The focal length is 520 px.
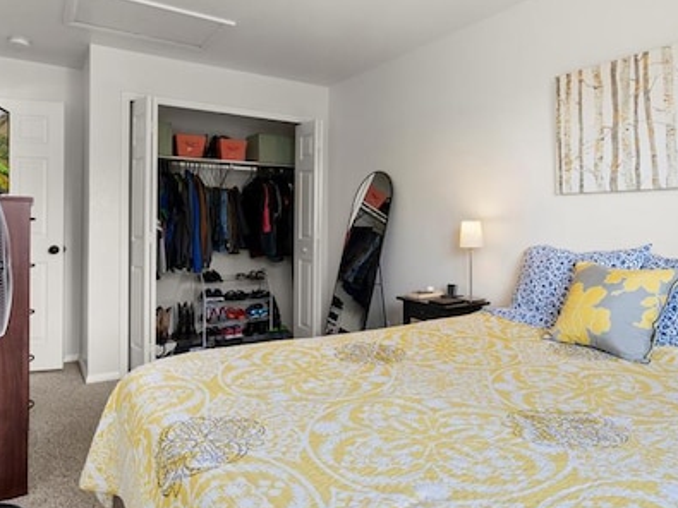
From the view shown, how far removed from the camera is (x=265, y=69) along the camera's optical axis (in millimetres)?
4318

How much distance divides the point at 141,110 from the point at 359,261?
6.52 feet

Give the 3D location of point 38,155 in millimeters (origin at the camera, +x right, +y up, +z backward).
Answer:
(-2401, 804, -4247)

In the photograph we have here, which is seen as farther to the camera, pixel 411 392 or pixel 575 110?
pixel 575 110

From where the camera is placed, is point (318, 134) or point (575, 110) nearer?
point (575, 110)

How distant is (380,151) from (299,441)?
3307 millimetres

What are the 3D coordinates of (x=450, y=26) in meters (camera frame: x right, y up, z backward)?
(0.74, 1.50, -3.30)

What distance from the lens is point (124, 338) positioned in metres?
4.04

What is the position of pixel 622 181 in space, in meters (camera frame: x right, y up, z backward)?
(1.38, 0.36, -2.44)

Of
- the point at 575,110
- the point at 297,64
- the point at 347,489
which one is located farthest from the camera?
the point at 297,64

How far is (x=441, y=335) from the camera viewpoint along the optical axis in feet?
7.37

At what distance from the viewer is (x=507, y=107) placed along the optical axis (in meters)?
3.05

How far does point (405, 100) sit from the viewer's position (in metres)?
3.89

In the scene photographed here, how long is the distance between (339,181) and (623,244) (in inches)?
108

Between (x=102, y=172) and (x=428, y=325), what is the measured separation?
277cm

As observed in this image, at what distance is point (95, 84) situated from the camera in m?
3.80

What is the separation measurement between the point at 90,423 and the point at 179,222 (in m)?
1.77

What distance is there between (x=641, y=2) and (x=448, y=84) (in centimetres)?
133

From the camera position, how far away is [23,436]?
2313 mm

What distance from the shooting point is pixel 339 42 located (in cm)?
362

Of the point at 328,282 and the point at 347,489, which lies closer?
the point at 347,489

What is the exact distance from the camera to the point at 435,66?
358cm

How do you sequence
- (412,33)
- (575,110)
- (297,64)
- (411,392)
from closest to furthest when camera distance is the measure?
(411,392), (575,110), (412,33), (297,64)
